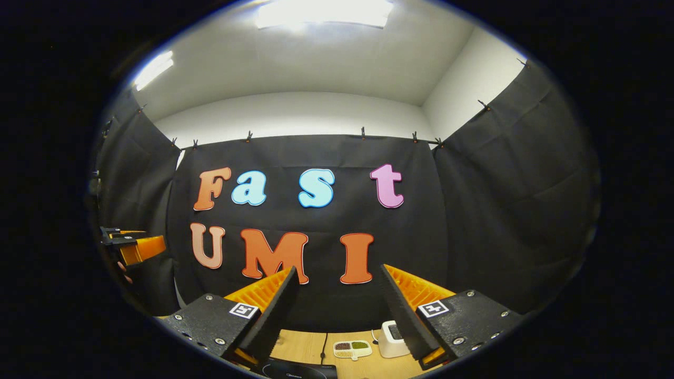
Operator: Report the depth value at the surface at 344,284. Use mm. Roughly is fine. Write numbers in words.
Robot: Six hundred thirty-six millimetres
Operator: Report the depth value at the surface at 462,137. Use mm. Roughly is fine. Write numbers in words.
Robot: Seven hundred eight millimetres
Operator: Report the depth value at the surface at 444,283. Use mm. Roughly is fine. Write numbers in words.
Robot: Six hundred two millimetres
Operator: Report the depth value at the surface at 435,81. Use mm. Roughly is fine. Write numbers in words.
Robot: One thousand five hundred eighty millimetres
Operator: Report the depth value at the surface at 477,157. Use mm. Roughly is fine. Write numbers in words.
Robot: Six hundred five millimetres
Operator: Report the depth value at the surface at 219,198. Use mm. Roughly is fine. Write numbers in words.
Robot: Seven hundred fifty-six millimetres
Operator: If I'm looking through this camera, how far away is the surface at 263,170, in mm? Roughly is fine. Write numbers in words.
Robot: Eight hundred thirty-seven millimetres
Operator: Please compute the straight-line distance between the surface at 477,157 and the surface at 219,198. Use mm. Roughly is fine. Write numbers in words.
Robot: One thousand three hundred seventy-three millimetres
